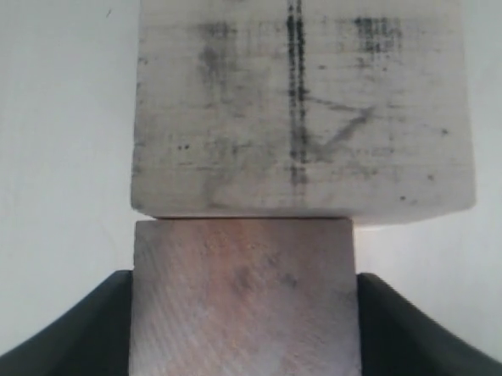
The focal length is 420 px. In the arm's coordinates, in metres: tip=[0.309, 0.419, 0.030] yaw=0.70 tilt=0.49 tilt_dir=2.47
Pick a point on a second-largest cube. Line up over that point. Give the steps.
Second-largest cube: pixel (244, 313)
Where the gripper would land: (252, 280)
Error right in the image ≈ 0.003 m
Error up in the image ≈ -0.001 m
Image right, in the arm's axes = (cos(yaw), sin(yaw)) = (cos(0.70), sin(0.70)) = (0.765, 0.644)
Image up, in the arm's axes = (-sin(yaw), cos(yaw)) = (-0.644, 0.765)
Move = error right · image right + error up · image up = 0.003 · (0.765, 0.644) + (-0.001) · (-0.644, 0.765) = (0.003, 0.001) m
New position = tip + move = (0.309, 0.419) + (0.003, 0.001) = (0.312, 0.420) m
Length of the move = √(0.003² + 0.001²) = 0.003 m
Lined up before the move (within 0.02 m)? 0.003 < 0.02, so yes
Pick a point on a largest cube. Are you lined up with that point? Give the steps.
Largest cube: pixel (299, 102)
Where the gripper would land: (252, 280)
Error right in the image ≈ 0.016 m
Error up in the image ≈ 0.050 m
Image right, in the arm's axes = (cos(yaw), sin(yaw)) = (cos(0.70), sin(0.70)) = (0.765, 0.644)
Image up, in the arm's axes = (-sin(yaw), cos(yaw)) = (-0.644, 0.765)
Move = error right · image right + error up · image up = 0.016 · (0.765, 0.644) + 0.050 · (-0.644, 0.765) = (-0.020, 0.049) m
New position = tip + move = (0.309, 0.419) + (-0.020, 0.049) = (0.289, 0.468) m
Length of the move = √((-0.020)² + 0.049²) = 0.053 m
Lined up (within 0.02 m)? 0.053 ≥ 0.02, so no
